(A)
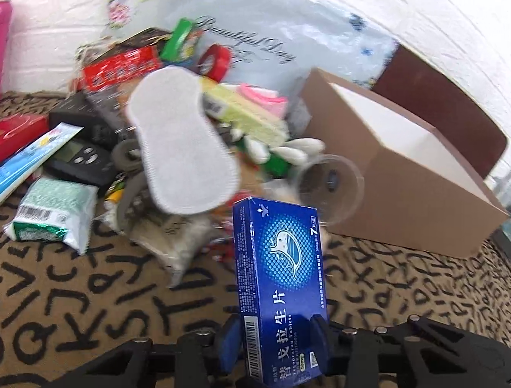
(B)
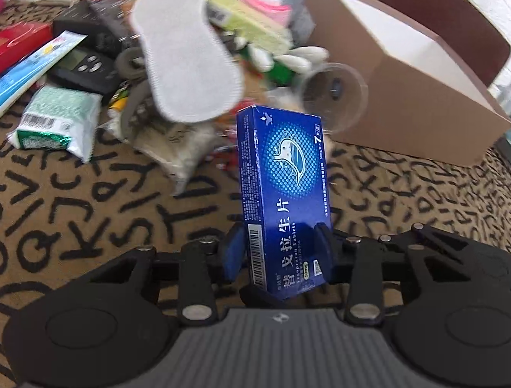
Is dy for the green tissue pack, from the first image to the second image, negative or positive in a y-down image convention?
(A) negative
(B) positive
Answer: (A)
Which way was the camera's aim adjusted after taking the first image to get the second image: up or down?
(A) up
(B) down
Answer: (B)
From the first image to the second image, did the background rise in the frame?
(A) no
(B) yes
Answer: (B)
